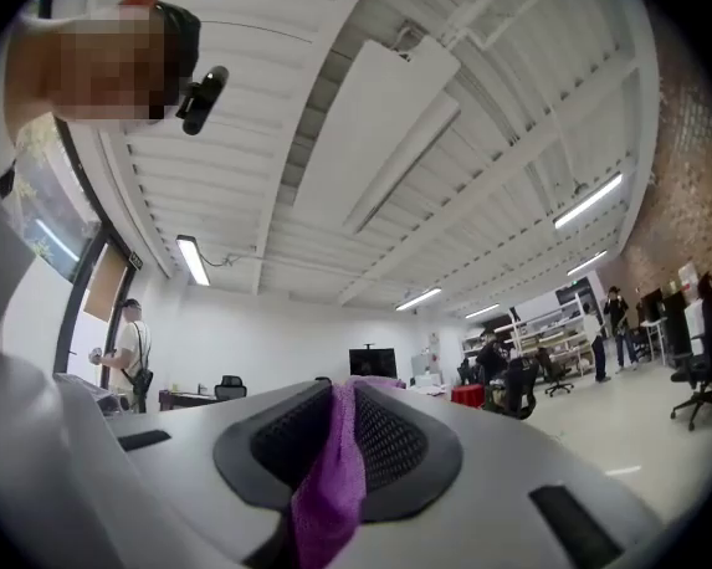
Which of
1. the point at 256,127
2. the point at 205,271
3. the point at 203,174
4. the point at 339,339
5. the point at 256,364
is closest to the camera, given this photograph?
the point at 256,127

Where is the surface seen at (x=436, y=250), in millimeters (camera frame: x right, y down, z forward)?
(1407, -588, 3106)

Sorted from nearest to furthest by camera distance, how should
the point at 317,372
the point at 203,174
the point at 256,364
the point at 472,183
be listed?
the point at 203,174 → the point at 472,183 → the point at 256,364 → the point at 317,372

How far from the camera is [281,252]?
104.02 inches

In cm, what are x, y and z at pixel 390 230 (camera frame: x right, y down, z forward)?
(48.7, -74.7, 252.2)

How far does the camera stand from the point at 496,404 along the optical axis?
2266 mm

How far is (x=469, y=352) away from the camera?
5.093 metres

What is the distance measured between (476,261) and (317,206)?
134.99 inches

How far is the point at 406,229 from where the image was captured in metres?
2.540

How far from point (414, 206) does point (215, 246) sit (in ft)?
9.088

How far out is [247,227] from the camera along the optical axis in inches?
81.34

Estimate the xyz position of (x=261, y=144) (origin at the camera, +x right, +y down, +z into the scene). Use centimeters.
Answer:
(-77.2, -116.9, 122.4)

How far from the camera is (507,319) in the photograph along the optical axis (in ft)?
16.647

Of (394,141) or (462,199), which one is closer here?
(394,141)

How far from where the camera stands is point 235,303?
323.9cm

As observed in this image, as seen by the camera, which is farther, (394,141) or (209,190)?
(209,190)

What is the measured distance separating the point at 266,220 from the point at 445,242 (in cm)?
268.0

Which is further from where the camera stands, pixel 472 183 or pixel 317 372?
pixel 317 372

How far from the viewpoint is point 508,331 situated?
4.935 meters

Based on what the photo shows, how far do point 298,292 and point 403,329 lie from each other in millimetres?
3095

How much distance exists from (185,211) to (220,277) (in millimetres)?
1584

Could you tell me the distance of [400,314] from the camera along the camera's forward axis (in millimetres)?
5434

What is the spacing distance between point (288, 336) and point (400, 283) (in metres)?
2.614
